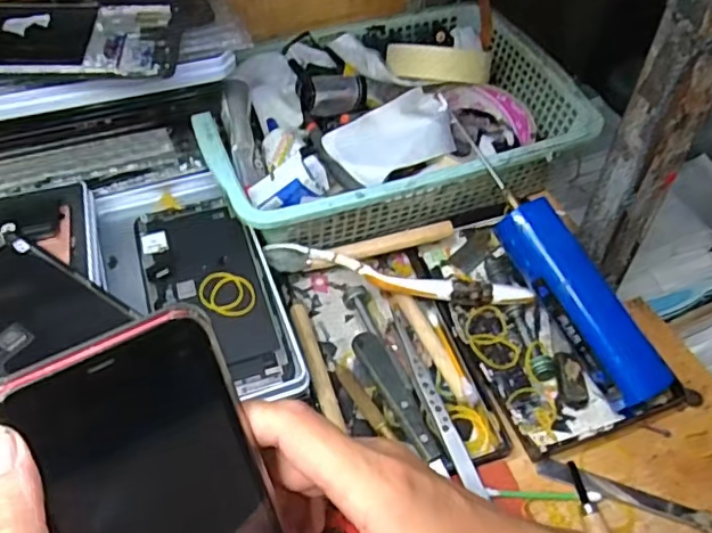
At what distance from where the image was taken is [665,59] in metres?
0.320

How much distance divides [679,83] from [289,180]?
22.9cm

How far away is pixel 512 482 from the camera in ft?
1.183

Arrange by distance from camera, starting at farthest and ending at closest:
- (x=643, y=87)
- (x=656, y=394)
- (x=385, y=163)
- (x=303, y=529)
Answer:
1. (x=385, y=163)
2. (x=656, y=394)
3. (x=643, y=87)
4. (x=303, y=529)

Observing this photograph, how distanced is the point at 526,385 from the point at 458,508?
0.524 ft

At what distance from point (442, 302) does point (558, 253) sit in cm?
7.9

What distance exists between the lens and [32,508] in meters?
0.186

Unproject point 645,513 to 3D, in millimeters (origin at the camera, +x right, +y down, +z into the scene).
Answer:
(156, 133, 350)

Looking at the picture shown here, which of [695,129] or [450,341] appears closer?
[695,129]

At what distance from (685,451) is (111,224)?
38.2cm

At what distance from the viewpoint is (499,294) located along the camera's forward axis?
41.3 cm

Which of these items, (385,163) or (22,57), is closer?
(22,57)

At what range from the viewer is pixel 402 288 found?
41.8 centimetres

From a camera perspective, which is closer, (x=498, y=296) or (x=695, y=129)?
(x=695, y=129)

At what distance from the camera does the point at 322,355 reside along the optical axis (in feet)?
1.319

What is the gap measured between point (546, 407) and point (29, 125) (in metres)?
0.365

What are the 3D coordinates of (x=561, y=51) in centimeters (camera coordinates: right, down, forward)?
(24.7, -25.9, 77.1)

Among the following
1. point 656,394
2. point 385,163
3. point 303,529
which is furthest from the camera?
point 385,163

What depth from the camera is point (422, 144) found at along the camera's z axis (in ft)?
1.457

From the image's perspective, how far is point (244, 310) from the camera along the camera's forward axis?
1.301 feet

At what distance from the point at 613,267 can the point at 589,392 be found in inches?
3.57

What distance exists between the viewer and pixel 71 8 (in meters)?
0.389

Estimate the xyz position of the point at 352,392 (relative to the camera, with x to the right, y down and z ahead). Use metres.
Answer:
(-0.002, 0.075, 0.385)
